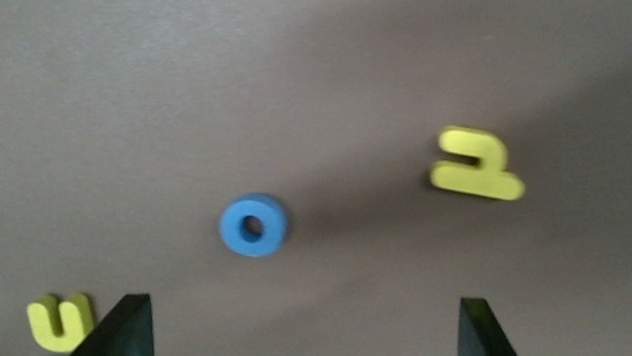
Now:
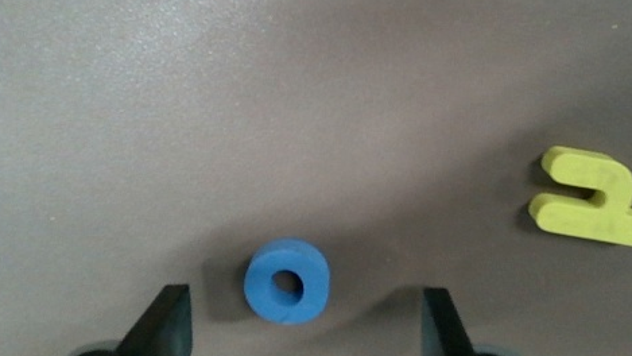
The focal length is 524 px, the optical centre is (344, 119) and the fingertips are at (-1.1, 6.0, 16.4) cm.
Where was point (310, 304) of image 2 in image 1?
[269, 241]
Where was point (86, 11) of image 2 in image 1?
[107, 24]
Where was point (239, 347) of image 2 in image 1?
[217, 273]
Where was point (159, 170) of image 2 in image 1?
[160, 141]
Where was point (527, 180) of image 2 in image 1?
[429, 150]
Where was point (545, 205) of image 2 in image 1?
[439, 168]
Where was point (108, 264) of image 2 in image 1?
[120, 212]
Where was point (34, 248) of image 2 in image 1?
[66, 200]
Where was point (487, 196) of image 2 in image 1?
[400, 162]
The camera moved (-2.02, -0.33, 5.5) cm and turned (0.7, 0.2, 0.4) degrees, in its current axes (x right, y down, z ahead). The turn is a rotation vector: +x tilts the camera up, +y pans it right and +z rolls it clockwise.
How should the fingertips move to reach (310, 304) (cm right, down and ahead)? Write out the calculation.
Same point in image 1: (269, 241)
Lens distortion: small
With the camera's turn undone = (269, 241) rotated by (-0.7, -0.2, -0.4) degrees = (268, 248)
Shift in y = 248 - 304 = -56 px
Pixels from centre = 248 - 119 = 129 px
Depth = (focal length * move down - pixels from centre * move ahead) / shift = (524 * (-0.33) - 129 * 5.5) / (-56) = (-172.92 - 709.5) / (-56) = -882.42 / (-56) = 15.8 cm
Right of the camera = (x - centre x) * depth / focal length = (310 - 344) * 15.8 / 524 = -1.0 cm
Down from the camera = (y - centre y) * depth / focal length = (304 - 119) * 15.8 / 524 = 5.6 cm
From the fingertips = (right, down, depth) - fingertips = (-1.0, 5.6, 15.8) - (-1.1, 6.0, 16.4) = (0.1, -0.4, -0.6) cm
Between the fingers? yes
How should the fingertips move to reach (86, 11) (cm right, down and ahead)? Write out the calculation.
Same point in image 1: (107, 24)
Lens distortion: small
With the camera's turn undone = (107, 24) rotated by (-0.7, -0.2, -0.4) degrees = (105, 32)
Shift in y = 32 - 11 = 21 px
Pixels from centre = 32 - 119 = -87 px
Depth = (focal length * move down - pixels from centre * move ahead) / shift = (524 * (-0.33) - (-87) * 5.5) / 21 = (-172.92 - (-478.5)) / 21 = 305.58 / 21 = 14.6 cm
Right of the camera = (x - centre x) * depth / focal length = (86 - 344) * 14.6 / 524 = -7.2 cm
Down from the camera = (y - centre y) * depth / focal length = (11 - 119) * 14.6 / 524 = -3.0 cm
From the fingertips = (right, down, depth) - fingertips = (-7.2, -3.0, 14.6) - (-1.1, 6.0, 16.4) = (-6.1, -9.0, -1.8) cm
Between the fingers? no
